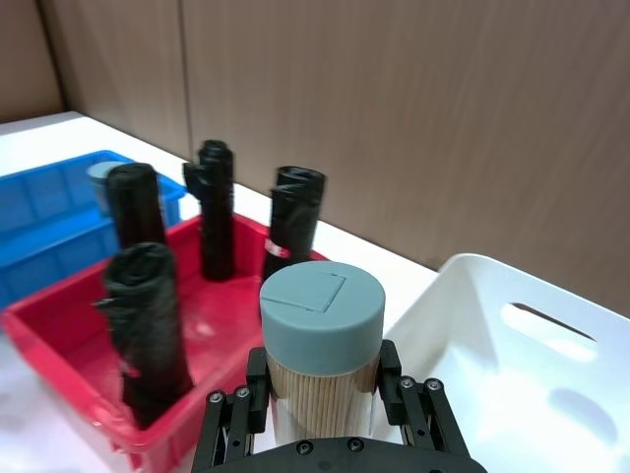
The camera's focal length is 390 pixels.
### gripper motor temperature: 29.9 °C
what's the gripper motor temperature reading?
29.9 °C

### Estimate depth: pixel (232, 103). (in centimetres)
About 60.1 cm

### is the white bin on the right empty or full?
The white bin looks empty.

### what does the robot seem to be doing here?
It seems to be sorting small containers and black wrapped rolls into different bins.

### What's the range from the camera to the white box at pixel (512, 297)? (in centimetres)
About 35.5 cm

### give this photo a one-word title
Sorting

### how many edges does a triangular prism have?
nine edges

